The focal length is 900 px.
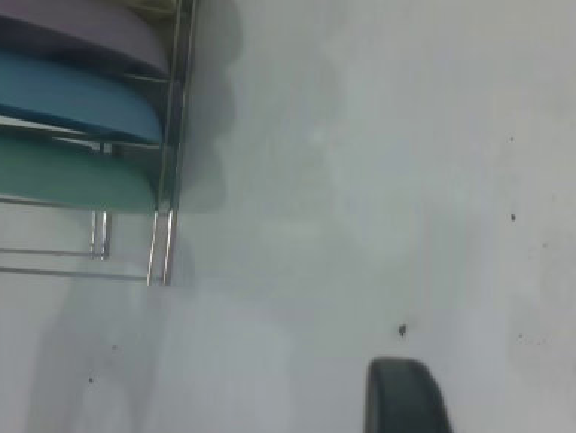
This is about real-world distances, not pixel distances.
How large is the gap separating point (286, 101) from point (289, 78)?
1.1cm

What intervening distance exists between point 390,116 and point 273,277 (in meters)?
0.099

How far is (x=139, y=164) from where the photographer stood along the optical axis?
18.35 inches

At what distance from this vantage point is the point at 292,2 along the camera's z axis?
16.67 inches

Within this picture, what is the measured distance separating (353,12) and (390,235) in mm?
100

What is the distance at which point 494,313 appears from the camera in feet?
1.017

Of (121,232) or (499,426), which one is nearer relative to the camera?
(499,426)

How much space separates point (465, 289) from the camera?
321 millimetres

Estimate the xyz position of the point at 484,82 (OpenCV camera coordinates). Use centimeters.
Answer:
(6.8, -4.7, 32.3)

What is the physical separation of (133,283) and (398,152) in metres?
0.231

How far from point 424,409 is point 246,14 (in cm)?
36.9

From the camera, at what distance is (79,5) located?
36.7 centimetres

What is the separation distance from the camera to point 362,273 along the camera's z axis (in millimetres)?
366

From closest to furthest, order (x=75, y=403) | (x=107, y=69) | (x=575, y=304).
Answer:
(x=575, y=304) → (x=107, y=69) → (x=75, y=403)

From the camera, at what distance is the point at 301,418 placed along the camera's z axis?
39.0cm

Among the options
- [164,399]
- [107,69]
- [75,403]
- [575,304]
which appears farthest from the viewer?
[75,403]

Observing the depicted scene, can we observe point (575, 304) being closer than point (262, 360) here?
Yes

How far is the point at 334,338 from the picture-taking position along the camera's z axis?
376 millimetres

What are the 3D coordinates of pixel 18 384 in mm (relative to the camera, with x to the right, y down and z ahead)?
(-202, 127, 670)

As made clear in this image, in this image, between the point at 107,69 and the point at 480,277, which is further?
the point at 107,69

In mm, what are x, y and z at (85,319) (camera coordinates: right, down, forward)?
(-132, 67, 584)

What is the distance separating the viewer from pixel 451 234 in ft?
1.078

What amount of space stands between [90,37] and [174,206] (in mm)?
148
